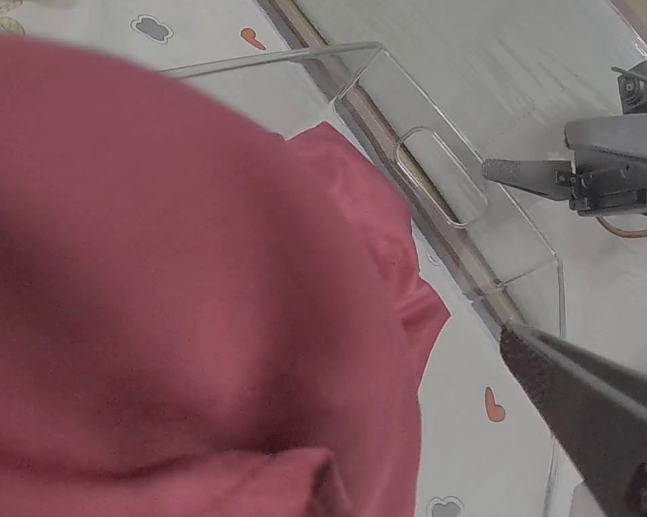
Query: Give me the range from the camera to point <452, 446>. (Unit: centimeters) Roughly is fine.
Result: around 31 cm
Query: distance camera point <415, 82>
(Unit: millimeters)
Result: around 387 mm
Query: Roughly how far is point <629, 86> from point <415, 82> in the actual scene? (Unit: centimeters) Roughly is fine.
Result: around 27 cm
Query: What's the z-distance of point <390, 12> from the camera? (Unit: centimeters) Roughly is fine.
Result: around 36 cm
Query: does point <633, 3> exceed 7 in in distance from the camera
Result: yes
